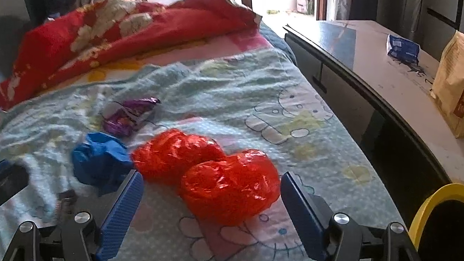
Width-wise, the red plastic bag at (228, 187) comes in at 71 mm.
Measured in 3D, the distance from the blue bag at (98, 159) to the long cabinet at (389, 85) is 730 mm.
